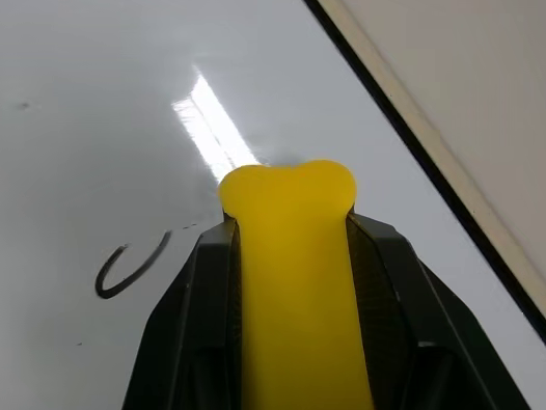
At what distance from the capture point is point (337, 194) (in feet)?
0.33

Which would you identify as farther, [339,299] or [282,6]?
[282,6]

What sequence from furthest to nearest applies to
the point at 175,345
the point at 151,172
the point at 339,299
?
the point at 151,172, the point at 339,299, the point at 175,345

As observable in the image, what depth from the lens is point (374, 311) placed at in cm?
7.6

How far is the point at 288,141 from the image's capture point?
12.8cm

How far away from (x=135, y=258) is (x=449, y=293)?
0.08 m

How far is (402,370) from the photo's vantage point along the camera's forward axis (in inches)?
2.62

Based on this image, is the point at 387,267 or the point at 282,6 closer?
the point at 387,267

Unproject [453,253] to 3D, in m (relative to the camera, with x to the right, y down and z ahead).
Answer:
(0.053, 0.014, 0.123)

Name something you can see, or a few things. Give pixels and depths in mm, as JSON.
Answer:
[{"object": "yellow eraser", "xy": [294, 291], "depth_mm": 89}, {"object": "drawings", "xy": [106, 293], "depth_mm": 110}]

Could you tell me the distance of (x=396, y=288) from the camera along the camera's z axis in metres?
0.07

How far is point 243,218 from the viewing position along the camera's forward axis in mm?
97

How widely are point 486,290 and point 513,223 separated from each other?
25 millimetres

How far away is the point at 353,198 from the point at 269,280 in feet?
0.10

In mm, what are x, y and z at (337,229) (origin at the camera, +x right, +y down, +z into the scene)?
(15, 6, 96)

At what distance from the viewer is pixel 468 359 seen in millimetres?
62

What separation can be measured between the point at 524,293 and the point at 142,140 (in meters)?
0.12

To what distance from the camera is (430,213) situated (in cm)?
12.5
